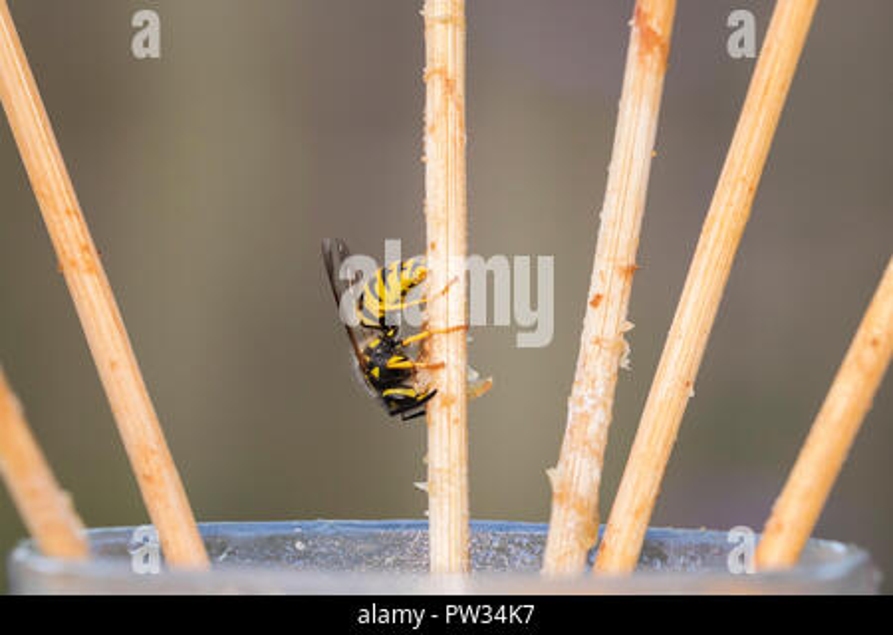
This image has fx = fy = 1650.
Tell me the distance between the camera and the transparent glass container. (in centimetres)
12.1
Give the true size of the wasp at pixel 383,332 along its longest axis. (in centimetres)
1.6
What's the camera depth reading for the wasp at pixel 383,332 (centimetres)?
14.2
